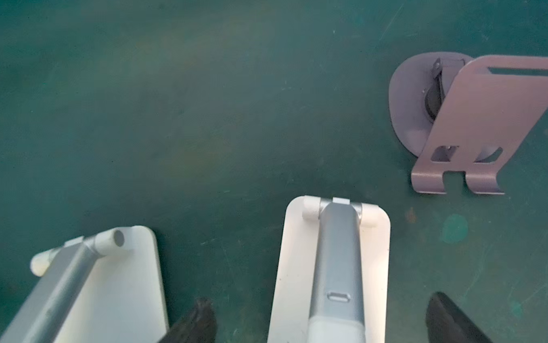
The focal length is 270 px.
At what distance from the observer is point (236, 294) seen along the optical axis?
0.574ft

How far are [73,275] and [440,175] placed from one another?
0.214m

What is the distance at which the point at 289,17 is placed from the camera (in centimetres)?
21.8

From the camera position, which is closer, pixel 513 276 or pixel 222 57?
pixel 513 276

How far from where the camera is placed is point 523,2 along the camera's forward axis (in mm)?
192

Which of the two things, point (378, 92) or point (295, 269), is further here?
point (378, 92)

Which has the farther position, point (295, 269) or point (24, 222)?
point (24, 222)

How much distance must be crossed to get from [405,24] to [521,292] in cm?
19.3

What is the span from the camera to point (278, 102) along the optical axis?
20.2 cm

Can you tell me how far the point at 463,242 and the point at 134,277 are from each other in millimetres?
207

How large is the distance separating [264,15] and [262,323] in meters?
0.211

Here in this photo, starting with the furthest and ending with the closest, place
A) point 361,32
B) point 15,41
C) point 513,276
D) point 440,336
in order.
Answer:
1. point 15,41
2. point 361,32
3. point 513,276
4. point 440,336

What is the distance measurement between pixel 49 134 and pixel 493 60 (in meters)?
0.284

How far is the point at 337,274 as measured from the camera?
11.5 centimetres

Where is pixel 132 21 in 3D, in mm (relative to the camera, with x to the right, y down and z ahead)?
(-112, -114, 237)

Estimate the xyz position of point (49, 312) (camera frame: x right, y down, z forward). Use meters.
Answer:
(-0.095, 0.057, 0.134)

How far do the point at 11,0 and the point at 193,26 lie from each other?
157 millimetres

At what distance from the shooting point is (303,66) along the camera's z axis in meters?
0.206

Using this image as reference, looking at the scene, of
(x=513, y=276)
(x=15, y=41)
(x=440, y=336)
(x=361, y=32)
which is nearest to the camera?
(x=440, y=336)

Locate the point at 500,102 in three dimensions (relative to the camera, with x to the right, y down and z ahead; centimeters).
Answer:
(11.9, -3.4, 12.6)

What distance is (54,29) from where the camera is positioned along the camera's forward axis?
245mm

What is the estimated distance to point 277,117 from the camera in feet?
0.653

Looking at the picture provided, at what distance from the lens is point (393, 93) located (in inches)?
7.47
